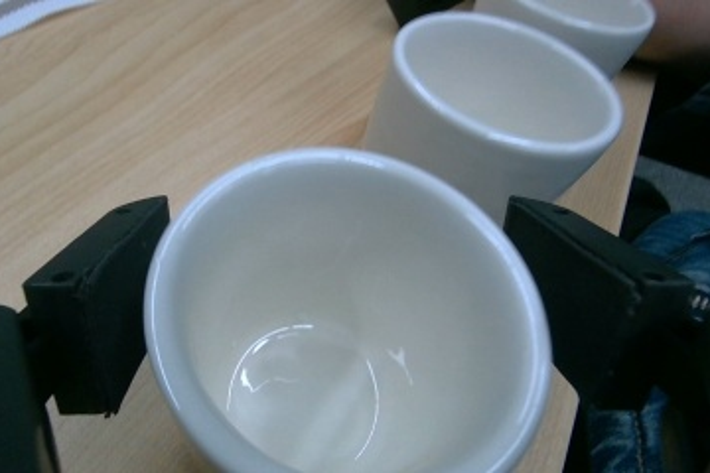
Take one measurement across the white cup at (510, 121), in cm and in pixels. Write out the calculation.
Actual size ≈ 5.8 cm
Endpoints: (393, 55), (588, 166)
Size in pixels = √((588 - 393)² + (166 - 55)²) = 224 px
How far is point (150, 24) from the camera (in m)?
0.229
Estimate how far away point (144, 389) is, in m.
0.121
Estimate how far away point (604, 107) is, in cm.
11.4
